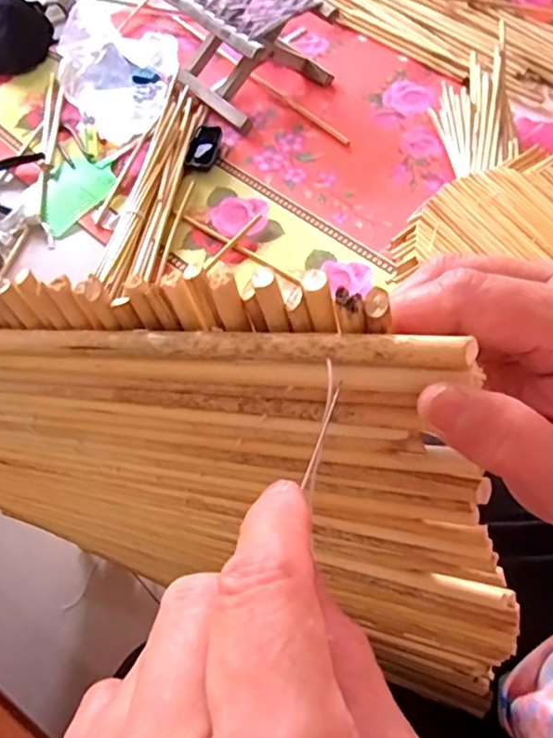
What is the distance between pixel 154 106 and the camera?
1.074 metres

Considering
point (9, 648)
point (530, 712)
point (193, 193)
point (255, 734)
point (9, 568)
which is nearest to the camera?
point (255, 734)

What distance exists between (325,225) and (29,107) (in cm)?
64.8

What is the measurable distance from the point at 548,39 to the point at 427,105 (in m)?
0.325

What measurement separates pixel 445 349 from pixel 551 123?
3.946 feet

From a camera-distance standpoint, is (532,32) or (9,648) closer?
(9,648)

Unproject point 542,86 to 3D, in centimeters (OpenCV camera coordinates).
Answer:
(53.8, -57.0, 118.1)

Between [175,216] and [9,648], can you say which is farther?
[175,216]

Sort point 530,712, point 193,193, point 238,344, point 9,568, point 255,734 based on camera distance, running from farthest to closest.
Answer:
point 193,193, point 9,568, point 530,712, point 238,344, point 255,734

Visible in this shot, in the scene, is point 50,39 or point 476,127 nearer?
point 476,127

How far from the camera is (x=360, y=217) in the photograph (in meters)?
1.025

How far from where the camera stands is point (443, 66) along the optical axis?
3.988ft

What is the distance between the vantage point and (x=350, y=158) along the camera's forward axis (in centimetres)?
110.2

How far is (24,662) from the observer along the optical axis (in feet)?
2.436

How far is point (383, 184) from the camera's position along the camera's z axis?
106.9 cm

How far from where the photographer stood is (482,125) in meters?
0.986

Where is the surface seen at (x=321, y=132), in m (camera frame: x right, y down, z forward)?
(0.087, -0.458, 1.130)

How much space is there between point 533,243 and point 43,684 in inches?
35.36

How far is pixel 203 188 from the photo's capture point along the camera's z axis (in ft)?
3.441

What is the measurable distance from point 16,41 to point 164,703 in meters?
1.406

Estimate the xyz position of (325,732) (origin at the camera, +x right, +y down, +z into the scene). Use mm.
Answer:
(8, 59, 93)

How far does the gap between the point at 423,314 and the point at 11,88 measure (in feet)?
4.272

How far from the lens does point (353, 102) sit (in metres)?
1.169
